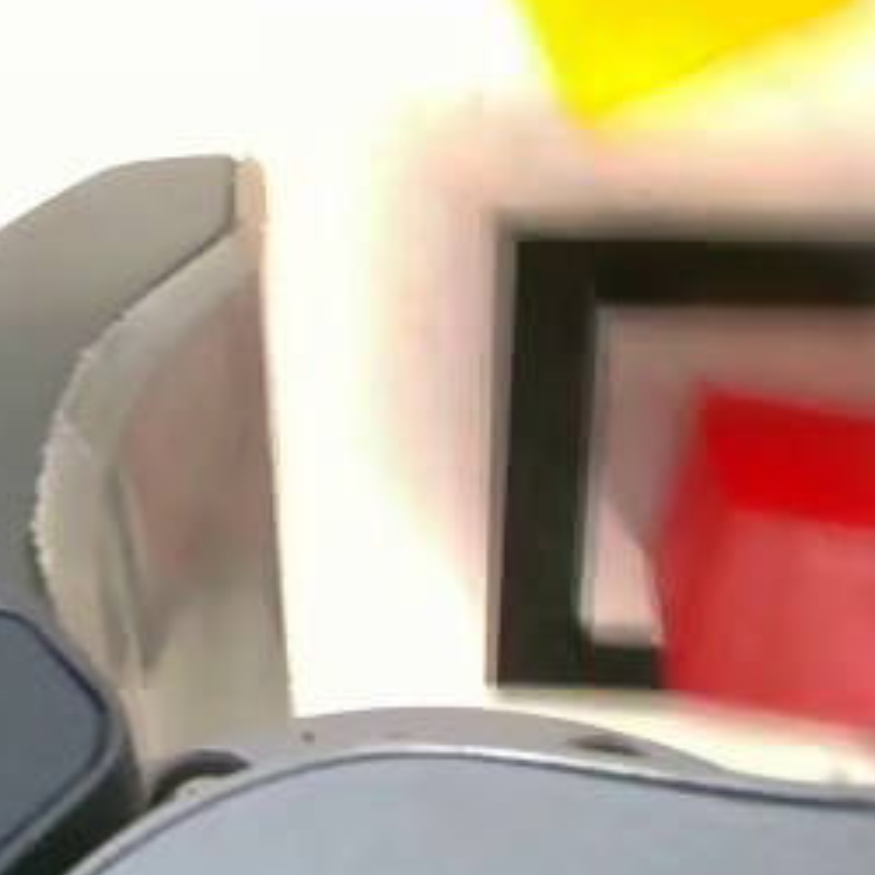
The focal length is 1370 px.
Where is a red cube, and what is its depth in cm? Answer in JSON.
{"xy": [831, 579], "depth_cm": 21.1}
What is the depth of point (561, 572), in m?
0.267
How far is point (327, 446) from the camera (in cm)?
26.2
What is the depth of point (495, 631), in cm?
27.6
